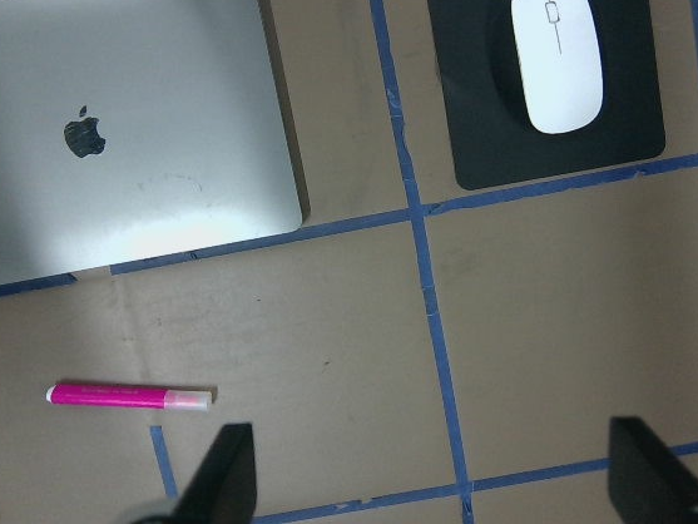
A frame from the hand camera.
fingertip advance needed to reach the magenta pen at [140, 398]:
0.30 meters
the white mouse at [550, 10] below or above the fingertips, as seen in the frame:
above
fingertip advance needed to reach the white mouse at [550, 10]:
0.28 meters
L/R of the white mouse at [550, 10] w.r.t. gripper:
right
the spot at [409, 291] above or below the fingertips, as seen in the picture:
above
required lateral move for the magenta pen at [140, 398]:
left
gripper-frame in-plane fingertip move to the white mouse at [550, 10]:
0.11 meters to the right, 0.18 meters up
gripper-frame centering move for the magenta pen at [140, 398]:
0.21 meters to the left, 0.12 meters down
